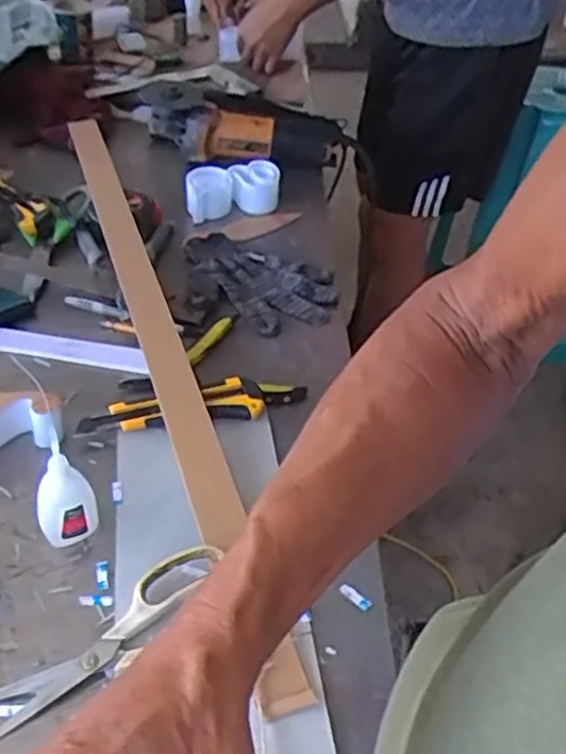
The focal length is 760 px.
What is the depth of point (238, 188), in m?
0.986
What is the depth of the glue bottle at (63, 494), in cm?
59.0
